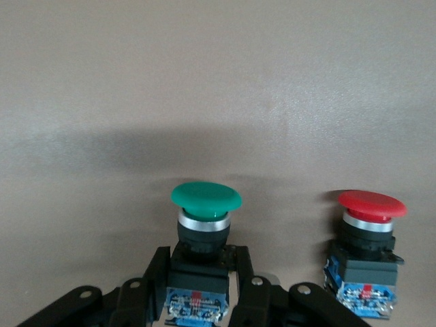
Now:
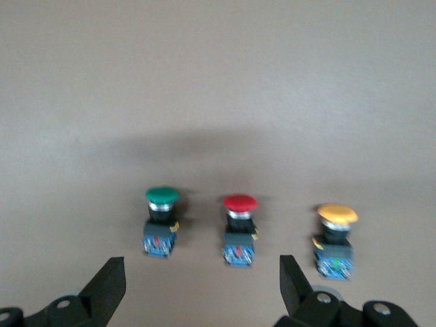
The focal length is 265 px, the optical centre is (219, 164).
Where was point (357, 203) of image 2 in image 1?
out of view
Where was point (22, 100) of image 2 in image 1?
out of view
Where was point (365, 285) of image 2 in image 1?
out of view
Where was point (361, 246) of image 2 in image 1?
out of view
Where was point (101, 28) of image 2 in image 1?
out of view
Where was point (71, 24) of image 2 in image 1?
out of view
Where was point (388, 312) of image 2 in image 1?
on the gripper
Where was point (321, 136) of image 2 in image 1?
out of view
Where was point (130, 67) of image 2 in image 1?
out of view
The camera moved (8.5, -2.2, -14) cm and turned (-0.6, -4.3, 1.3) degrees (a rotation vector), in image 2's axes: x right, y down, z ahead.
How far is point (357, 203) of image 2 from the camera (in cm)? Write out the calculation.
In image 1: out of view, so can't triangulate
Depth ≈ 30.3 cm
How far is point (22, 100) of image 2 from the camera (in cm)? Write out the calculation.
In image 1: out of view, so can't triangulate
Depth ≈ 33.3 cm
